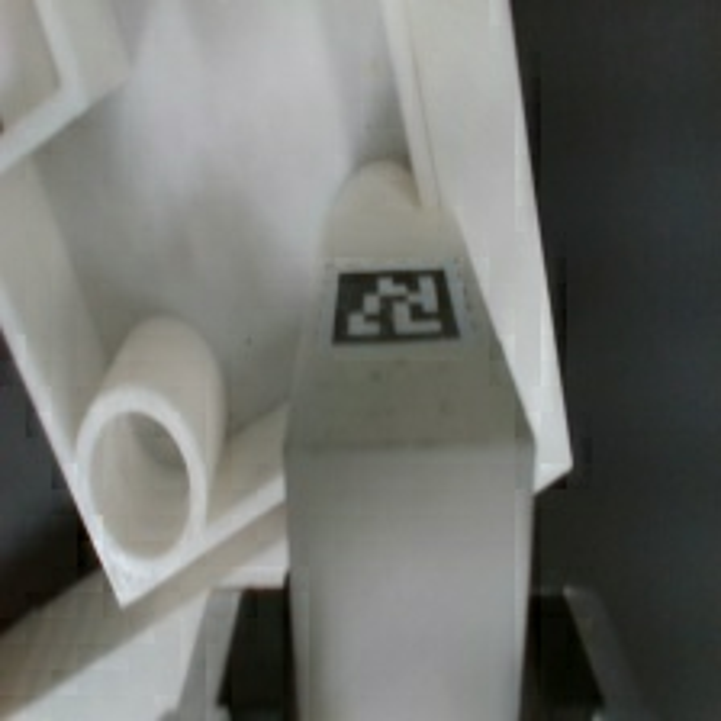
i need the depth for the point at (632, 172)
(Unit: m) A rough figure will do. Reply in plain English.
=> The distance from the camera to the point at (632, 172) is 0.15m.
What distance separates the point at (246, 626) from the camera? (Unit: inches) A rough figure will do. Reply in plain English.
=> The z-distance from the camera to the point at (246, 626) is 3in.
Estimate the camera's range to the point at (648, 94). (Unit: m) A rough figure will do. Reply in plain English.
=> The distance between the lens and the point at (648, 94) is 0.14m.
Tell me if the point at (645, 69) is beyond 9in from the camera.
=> no
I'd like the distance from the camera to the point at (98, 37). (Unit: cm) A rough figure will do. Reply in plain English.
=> The estimated depth of the point at (98, 37) from the camera is 12cm.
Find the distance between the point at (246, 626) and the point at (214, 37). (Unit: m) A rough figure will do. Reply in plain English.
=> Taking depth into account, the point at (246, 626) and the point at (214, 37) are 0.09m apart.
